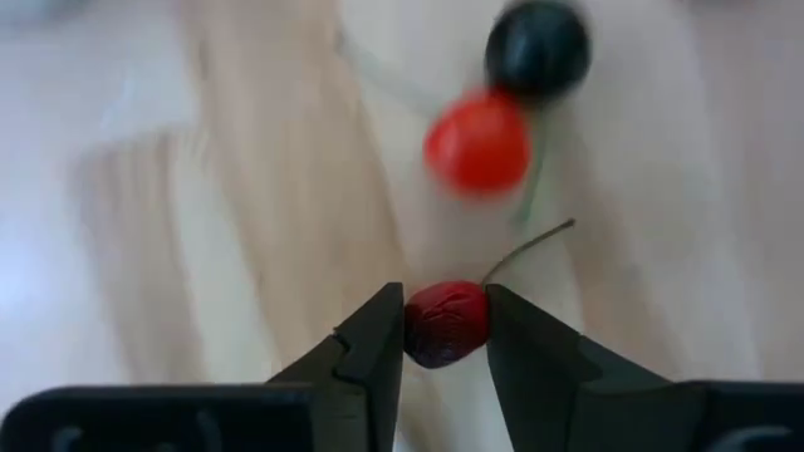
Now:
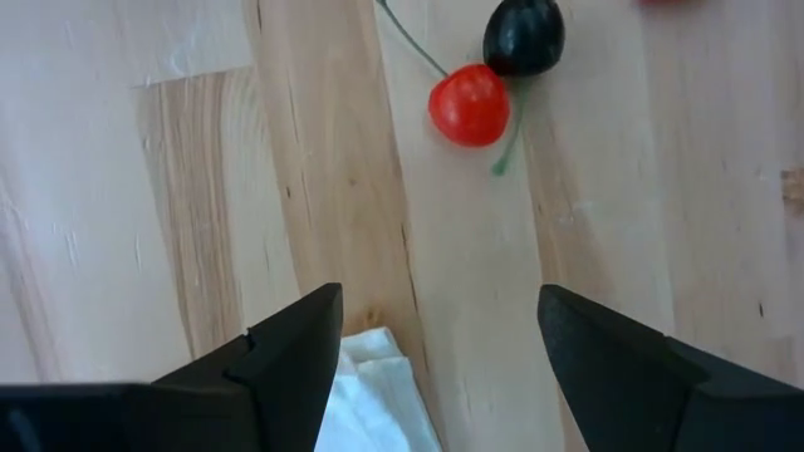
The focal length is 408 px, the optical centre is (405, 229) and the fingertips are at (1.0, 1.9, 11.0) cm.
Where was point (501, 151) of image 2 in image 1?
[522, 192]
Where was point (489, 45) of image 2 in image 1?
[493, 65]
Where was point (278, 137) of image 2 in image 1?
[240, 203]
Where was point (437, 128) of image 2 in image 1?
[438, 174]
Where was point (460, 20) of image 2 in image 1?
[453, 37]
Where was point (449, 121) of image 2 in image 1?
[452, 166]
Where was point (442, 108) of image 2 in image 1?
[443, 152]
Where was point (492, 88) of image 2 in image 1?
[503, 125]
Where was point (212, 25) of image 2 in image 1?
[148, 78]
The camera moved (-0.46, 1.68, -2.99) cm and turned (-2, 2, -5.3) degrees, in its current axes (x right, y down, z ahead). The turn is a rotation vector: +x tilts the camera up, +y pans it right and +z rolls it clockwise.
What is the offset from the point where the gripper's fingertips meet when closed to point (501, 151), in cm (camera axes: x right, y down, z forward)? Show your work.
Match in image 1: (522, 192)
Lens distortion: small
With the camera's turn undone = (522, 192) rotated by (2, -2, 5.3) degrees = (511, 188)
Disparity in y = 188 - 151 = 37 px
Pixels from centre = 188 - 229 = -41 px
Depth = (focal length * move down - pixels from centre * move ahead) / disparity = (408 * 1.68 - (-41) * (-2.99)) / 37 = (685.44 - 122.59) / 37 = 562.85 / 37 = 15.2 cm
Right of the camera = (x - centre x) * depth / focal length = (501 - 405) * 15.2 / 408 = 3.6 cm
Down from the camera = (y - centre y) * depth / focal length = (151 - 229) * 15.2 / 408 = -2.9 cm
Offset = (right, down, depth) - fingertips = (3.6, -2.9, 15.2) - (1.0, 1.9, 11.0) = (2.6, -4.8, 4.2) cm
Would the fingertips close on that exact spot? no
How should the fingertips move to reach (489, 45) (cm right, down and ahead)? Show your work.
Match in image 1: (493, 65)
Lens distortion: small
With the camera's turn undone = (493, 65) rotated by (2, -2, 5.3) degrees = (495, 58)
Disparity in y = 58 - 45 = 13 px
Pixels from centre = 58 - 229 = -171 px
Depth = (focal length * move down - pixels from centre * move ahead) / disparity = (408 * 1.68 - (-171) * (-2.99)) / 13 = (685.44 - 511.29) / 13 = 174.15 / 13 = 13.4 cm
Right of the camera = (x - centre x) * depth / focal length = (489 - 405) * 13.4 / 408 = 2.8 cm
Down from the camera = (y - centre y) * depth / focal length = (45 - 229) * 13.4 / 408 = -6.0 cm
Offset = (right, down, depth) - fingertips = (2.8, -6.0, 13.4) - (1.0, 1.9, 11.0) = (1.8, -7.9, 2.4) cm
Would the fingertips close on that exact spot? no
